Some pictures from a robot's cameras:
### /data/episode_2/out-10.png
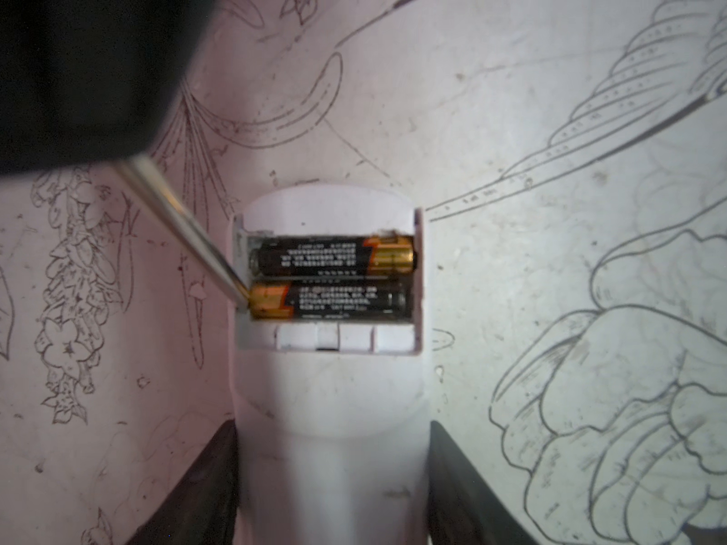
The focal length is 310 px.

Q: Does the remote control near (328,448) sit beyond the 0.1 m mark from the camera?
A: no
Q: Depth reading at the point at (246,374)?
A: 0.081 m, roughly.
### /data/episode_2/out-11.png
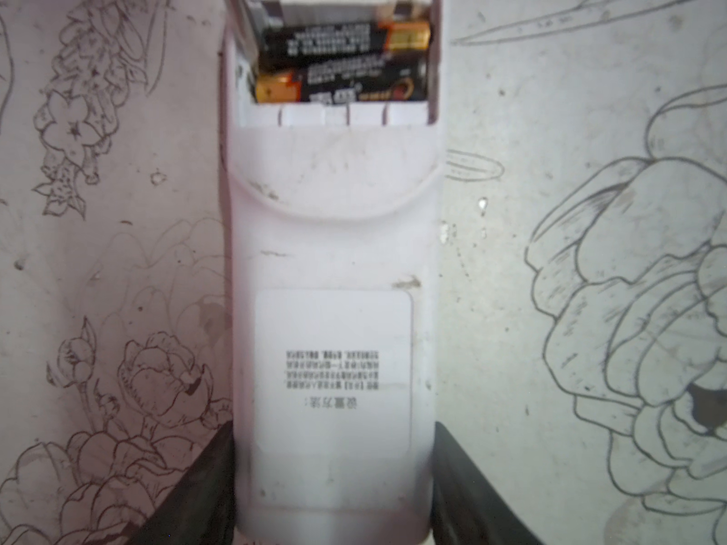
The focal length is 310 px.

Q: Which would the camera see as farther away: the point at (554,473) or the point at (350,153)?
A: The point at (554,473) is farther.
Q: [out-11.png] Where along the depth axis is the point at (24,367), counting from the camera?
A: Depth: 0.092 m.
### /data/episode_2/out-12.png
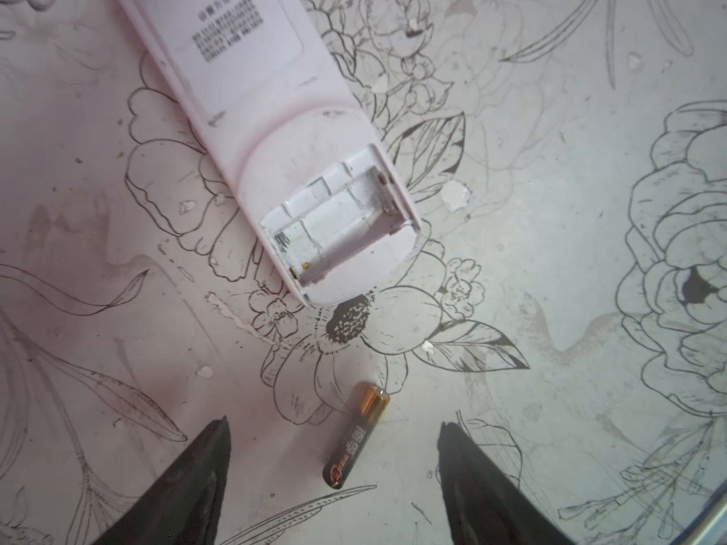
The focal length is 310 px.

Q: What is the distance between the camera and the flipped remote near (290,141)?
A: Its depth is about 0.105 m.
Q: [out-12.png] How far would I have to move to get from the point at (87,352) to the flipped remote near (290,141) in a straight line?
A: ~0.121 m
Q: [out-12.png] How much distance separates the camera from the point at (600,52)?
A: 0.135 m or so.
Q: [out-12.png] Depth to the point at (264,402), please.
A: Somewhere near 0.133 m.
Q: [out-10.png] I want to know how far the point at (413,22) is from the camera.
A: Approximately 0.091 m.
